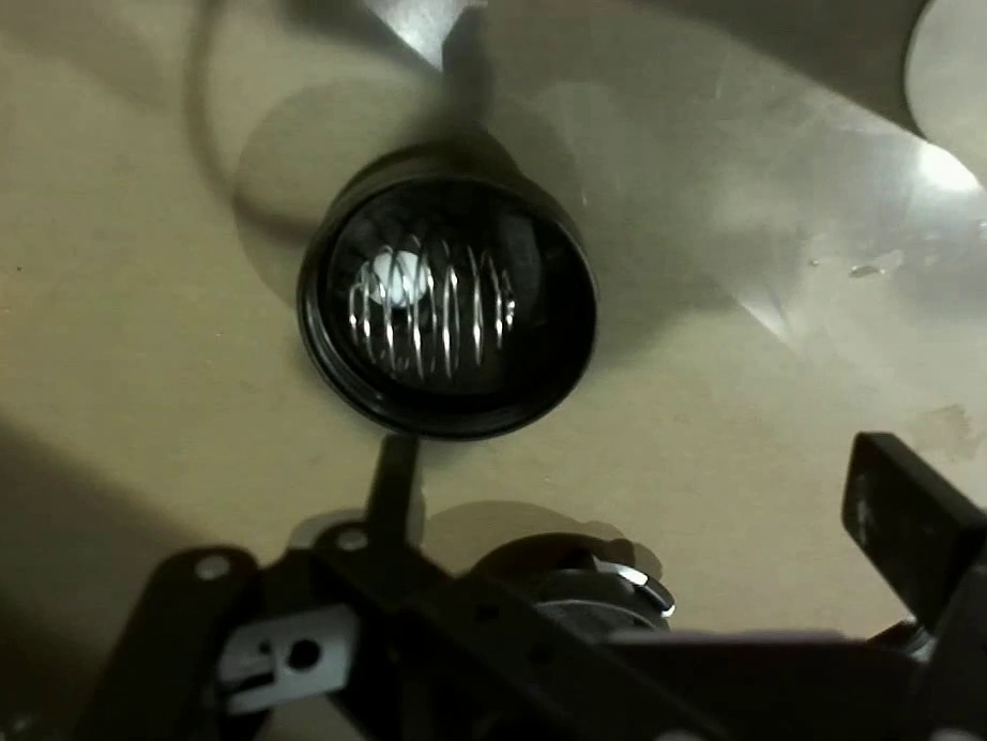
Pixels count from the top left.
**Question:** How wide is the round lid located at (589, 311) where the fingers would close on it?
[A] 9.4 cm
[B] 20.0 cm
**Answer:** [A]

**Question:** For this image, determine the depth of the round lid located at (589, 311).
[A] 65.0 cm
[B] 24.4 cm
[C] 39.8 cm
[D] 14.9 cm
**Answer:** [B]

